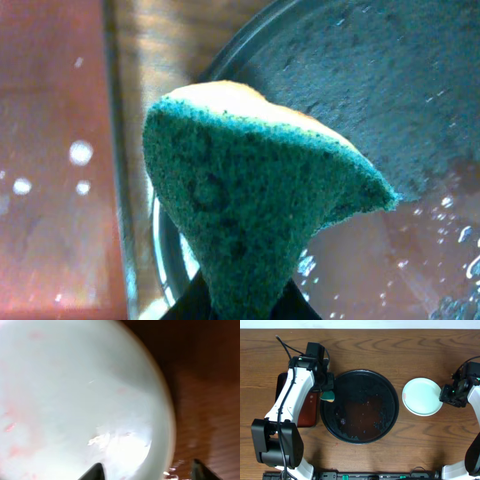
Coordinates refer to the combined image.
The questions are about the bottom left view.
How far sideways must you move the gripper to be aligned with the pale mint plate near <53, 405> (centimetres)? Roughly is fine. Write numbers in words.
left: seven centimetres
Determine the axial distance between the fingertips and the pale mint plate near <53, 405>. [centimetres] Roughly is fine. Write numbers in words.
seven centimetres
